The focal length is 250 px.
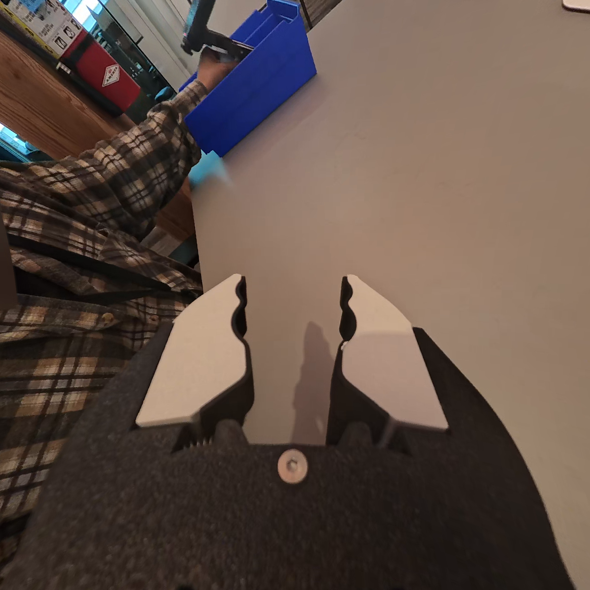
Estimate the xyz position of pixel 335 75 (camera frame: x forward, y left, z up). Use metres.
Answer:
(0.467, -0.077, 0.415)

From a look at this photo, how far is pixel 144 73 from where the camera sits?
2867 mm

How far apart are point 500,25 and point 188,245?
2.059 ft

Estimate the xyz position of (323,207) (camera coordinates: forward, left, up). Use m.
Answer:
(0.341, -0.040, 0.121)

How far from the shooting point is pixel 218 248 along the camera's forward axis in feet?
1.402

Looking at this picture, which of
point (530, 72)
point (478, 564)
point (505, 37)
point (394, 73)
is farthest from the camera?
point (394, 73)

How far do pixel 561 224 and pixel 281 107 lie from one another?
0.529m

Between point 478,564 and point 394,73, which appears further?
point 394,73

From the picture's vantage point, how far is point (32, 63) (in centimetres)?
53.4

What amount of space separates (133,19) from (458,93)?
16.607ft

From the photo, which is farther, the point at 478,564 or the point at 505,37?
the point at 505,37

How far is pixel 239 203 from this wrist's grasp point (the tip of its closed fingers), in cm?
36.2

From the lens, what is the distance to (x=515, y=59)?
0.284 metres

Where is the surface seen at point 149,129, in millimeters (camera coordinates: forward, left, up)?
(475, 279, 317)

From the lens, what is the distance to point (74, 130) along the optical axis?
2.059 feet

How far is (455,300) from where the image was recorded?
0.215 meters

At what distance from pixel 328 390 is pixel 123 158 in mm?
533

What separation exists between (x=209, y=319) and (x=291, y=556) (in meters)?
0.071

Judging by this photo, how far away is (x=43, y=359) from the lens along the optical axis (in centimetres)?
25.4

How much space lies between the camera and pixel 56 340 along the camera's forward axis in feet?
0.872

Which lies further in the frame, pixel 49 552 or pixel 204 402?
pixel 204 402

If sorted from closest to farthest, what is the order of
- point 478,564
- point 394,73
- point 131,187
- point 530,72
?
point 478,564 → point 530,72 → point 394,73 → point 131,187

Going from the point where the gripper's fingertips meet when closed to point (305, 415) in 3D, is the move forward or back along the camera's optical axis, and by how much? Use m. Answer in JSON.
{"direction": "forward", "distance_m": 0.095}

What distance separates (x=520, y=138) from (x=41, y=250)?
1.728 feet

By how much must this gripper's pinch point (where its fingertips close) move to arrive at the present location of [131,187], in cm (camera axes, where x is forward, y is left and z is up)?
(32.2, 30.7, 19.3)

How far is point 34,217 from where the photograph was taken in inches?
12.00

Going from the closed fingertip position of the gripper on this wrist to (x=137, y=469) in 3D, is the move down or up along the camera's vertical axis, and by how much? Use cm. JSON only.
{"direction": "down", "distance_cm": 4.6}
